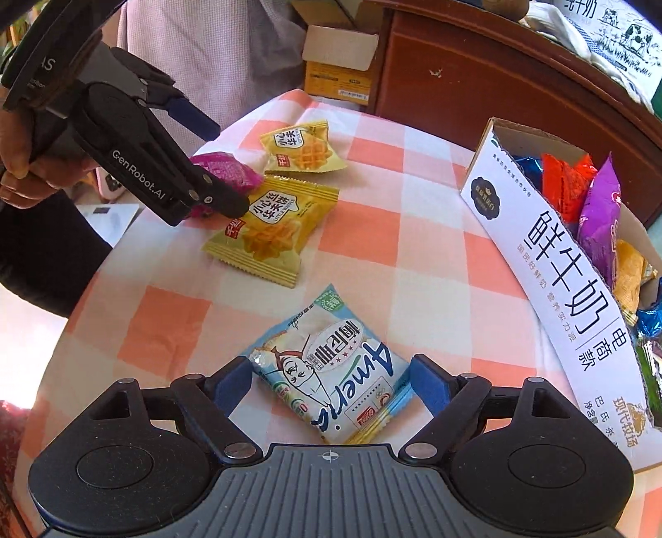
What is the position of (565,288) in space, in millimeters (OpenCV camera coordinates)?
(155, 2, 162)

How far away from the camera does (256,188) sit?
0.22 meters

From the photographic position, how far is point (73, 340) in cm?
15.9

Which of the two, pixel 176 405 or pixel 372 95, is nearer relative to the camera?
pixel 176 405

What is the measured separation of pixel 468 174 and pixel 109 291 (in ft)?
1.01

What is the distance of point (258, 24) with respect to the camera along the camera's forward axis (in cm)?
34.4

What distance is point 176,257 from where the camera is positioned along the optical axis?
20.1cm

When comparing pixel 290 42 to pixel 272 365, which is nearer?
pixel 272 365

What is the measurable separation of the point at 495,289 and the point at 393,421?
132mm

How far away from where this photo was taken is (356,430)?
4.85 inches

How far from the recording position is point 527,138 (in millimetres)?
220

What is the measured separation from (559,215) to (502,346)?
0.10 meters

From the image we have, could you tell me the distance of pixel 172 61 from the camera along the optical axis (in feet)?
1.17

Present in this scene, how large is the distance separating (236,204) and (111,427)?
0.519ft

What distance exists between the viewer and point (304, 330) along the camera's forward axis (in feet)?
0.46

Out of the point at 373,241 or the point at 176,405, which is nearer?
the point at 176,405

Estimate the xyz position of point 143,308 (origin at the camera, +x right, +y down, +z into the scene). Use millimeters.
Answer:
(-125, 15, 178)
